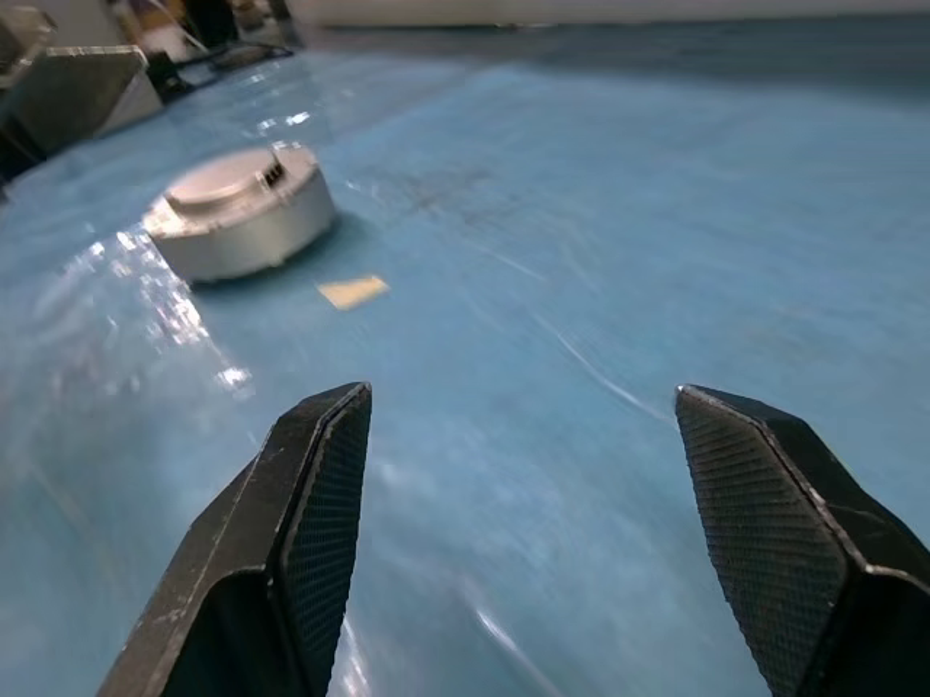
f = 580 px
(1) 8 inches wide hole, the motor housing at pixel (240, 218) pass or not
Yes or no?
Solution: yes
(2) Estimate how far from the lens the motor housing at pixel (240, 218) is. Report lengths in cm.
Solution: The motor housing at pixel (240, 218) sits about 28.1 centimeters away.
